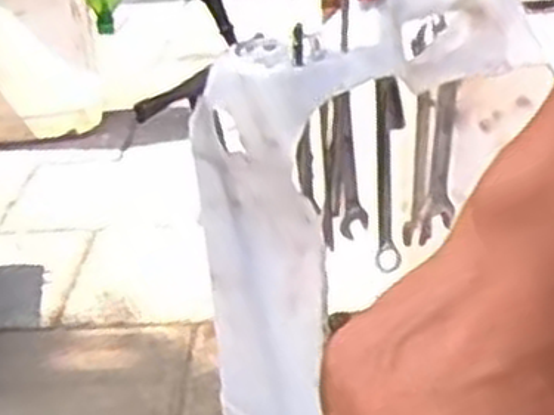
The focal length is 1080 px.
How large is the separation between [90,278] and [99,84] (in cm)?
52.4

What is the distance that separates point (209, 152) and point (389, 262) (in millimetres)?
215

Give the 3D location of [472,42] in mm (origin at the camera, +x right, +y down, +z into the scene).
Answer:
(136, -116, 769)

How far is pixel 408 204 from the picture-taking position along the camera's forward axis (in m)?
0.918

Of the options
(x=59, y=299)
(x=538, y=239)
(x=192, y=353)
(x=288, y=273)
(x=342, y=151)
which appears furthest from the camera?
(x=59, y=299)

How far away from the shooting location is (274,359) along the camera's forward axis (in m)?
0.743

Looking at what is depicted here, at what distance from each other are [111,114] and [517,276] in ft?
4.114

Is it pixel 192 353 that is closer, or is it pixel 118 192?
pixel 192 353

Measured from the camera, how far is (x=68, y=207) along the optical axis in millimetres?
1305

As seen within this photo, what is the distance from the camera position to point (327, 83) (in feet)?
2.175

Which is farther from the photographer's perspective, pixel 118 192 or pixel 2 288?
pixel 118 192

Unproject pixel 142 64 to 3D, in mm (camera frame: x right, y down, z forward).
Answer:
(-233, -249, 1852)

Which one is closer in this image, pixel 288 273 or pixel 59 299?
pixel 288 273

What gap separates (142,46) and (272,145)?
1358 mm

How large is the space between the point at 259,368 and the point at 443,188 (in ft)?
0.671

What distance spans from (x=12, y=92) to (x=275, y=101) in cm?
89.2

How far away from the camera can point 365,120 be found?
32.14 inches

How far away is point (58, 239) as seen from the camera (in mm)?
1216

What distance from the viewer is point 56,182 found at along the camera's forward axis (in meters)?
1.369

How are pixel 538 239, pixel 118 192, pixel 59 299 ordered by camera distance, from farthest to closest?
pixel 118 192 > pixel 59 299 > pixel 538 239

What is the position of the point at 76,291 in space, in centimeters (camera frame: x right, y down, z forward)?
(-20.5, 8.6, 108.7)

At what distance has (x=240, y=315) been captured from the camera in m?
0.759

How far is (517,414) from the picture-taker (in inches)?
14.27
